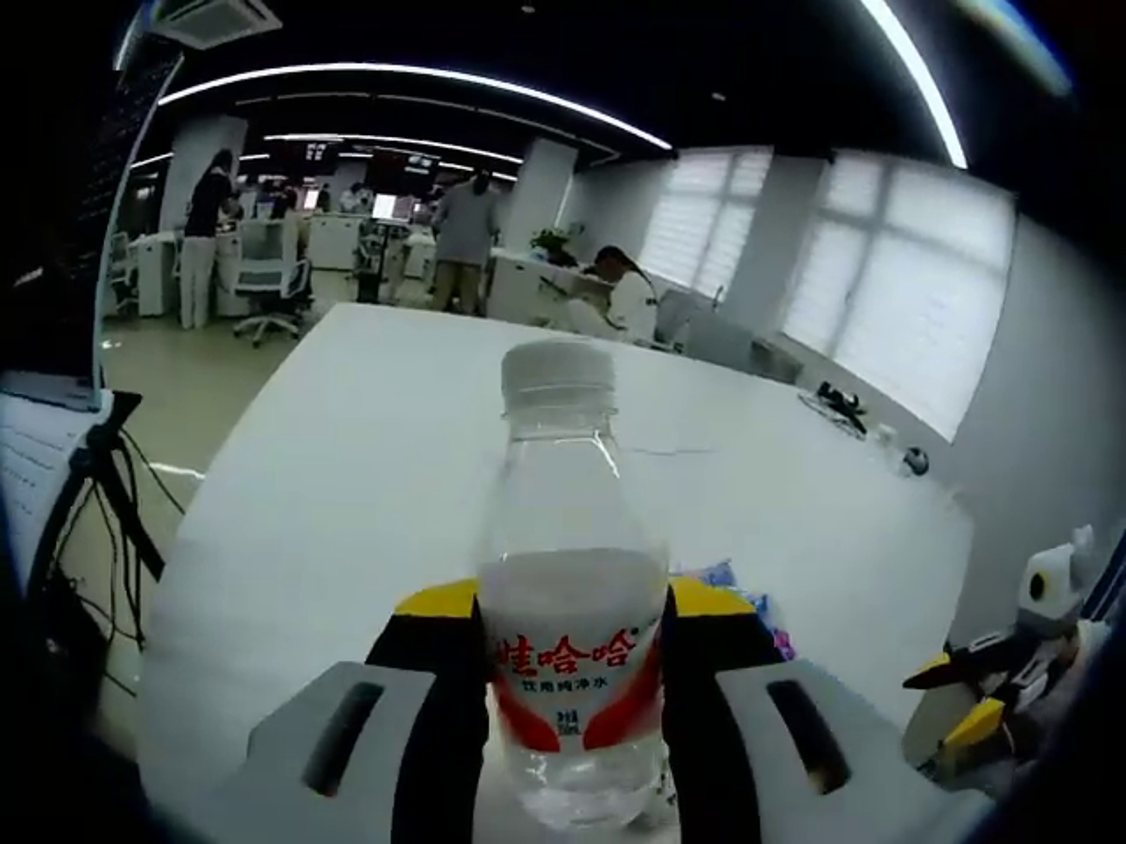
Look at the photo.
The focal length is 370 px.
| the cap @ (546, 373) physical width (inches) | 0.7 |
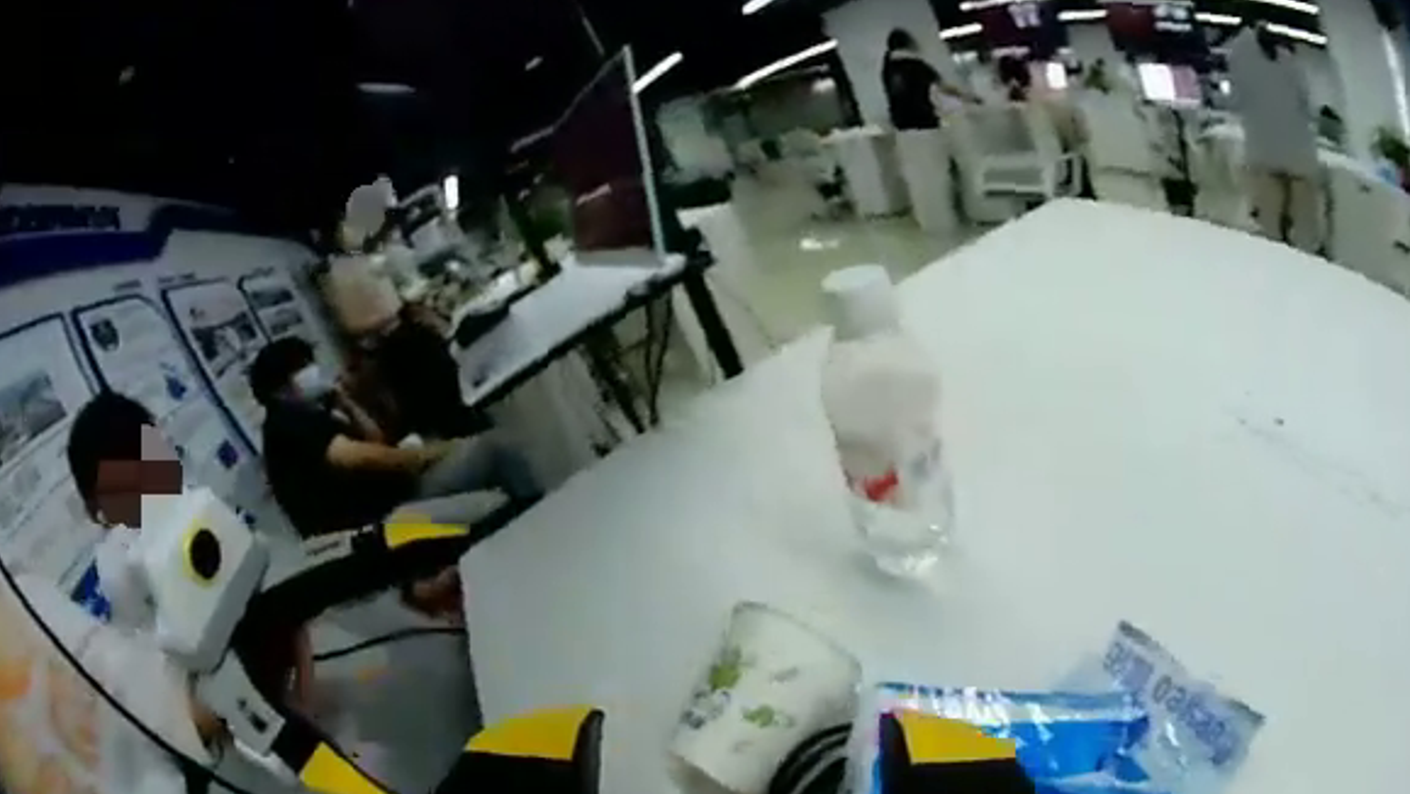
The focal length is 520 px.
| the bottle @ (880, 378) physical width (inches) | 2.1 |
